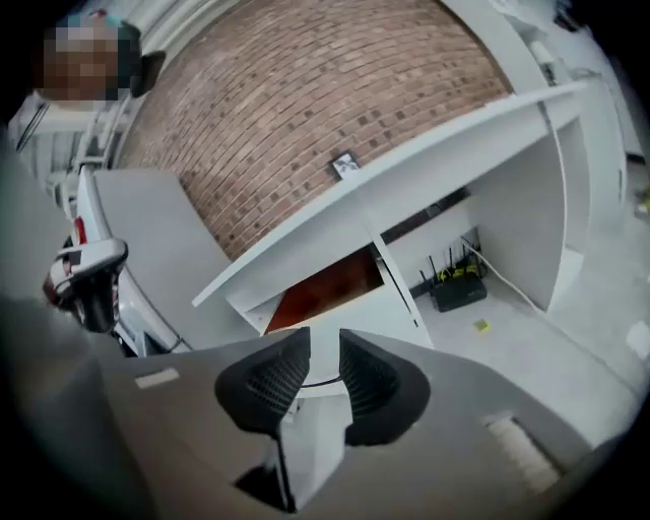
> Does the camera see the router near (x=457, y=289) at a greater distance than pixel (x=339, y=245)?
Yes.
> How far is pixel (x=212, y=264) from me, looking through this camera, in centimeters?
Approx. 68.6 cm.
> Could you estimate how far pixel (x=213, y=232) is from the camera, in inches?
Approx. 32.4 in.
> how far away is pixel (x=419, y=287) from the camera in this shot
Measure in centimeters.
Approx. 79.2 cm.
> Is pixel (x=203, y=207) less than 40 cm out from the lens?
No.
